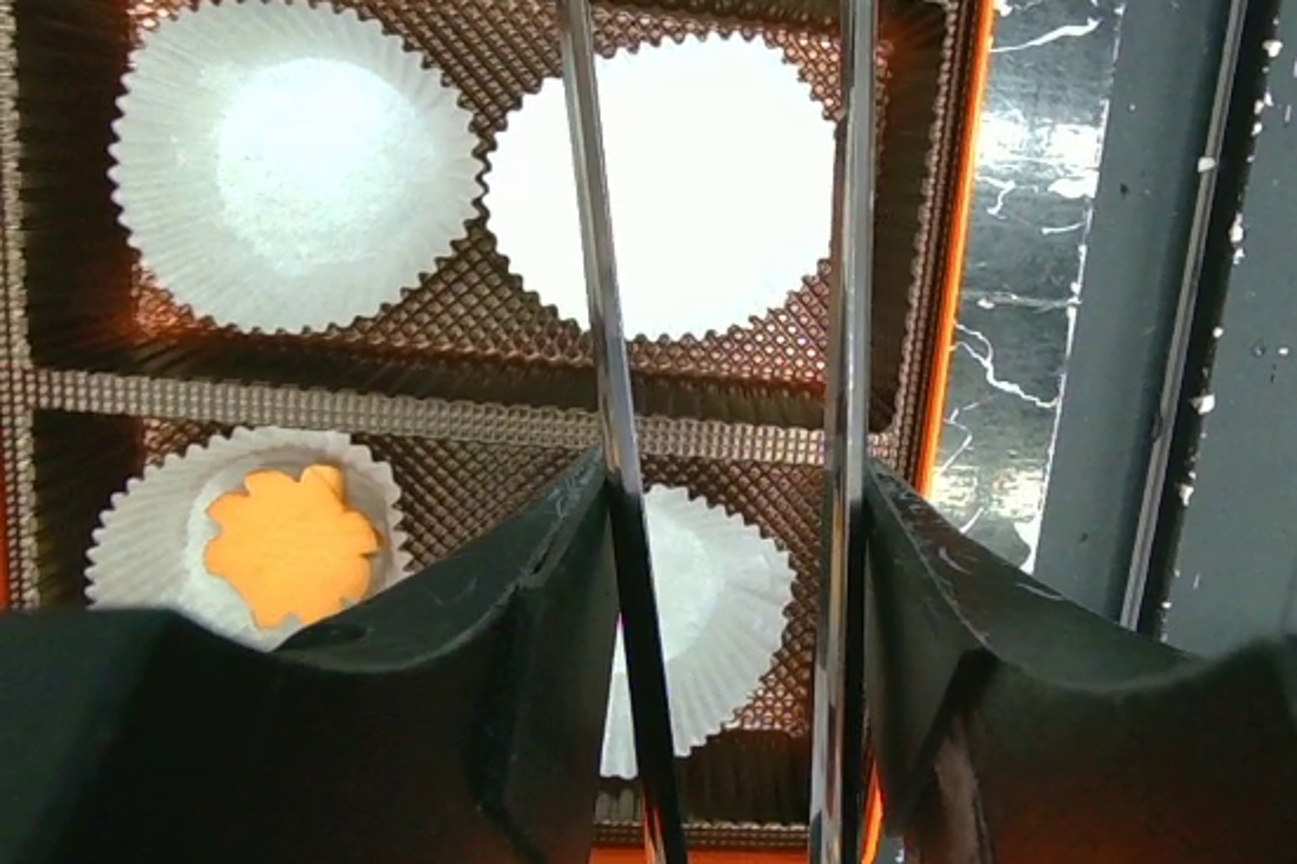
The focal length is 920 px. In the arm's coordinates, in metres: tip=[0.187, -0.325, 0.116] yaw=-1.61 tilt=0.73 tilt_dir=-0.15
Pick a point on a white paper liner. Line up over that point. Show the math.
White paper liner: at (154, 533)
Spot straight below the gripper: (718, 401)
Gap right in the picture: about -0.136 m
Gap up in the picture: about -0.034 m
Picture right, in the arm's axes = (cos(yaw), sin(yaw)) = (cos(-1.61), sin(-1.61)) = (-0.039, -0.999)
Picture up, in the arm's axes = (-sin(yaw), cos(yaw)) = (0.999, -0.039)
Move = gap right * picture right + gap up * picture up = -0.136 * (-0.039, -0.999) + (-0.034) * (0.999, -0.039) = (-0.029, 0.137) m
Goal = tip + move = (0.187, -0.325) + (-0.029, 0.137) = (0.158, -0.188) m
Distance to move = sqrt((-0.029)^2 + 0.137^2) = 0.140 m
Already lined up (within 0.02 m)? 0.140 >= 0.02, so no
